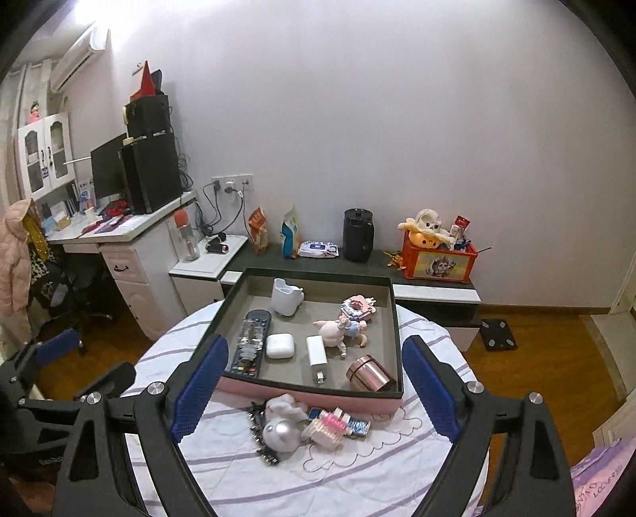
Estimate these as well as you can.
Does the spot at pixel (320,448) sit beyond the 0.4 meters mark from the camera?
nope
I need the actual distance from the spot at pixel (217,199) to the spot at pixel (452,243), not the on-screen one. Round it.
1.18 meters
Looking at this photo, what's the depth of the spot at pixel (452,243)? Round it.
0.89 meters
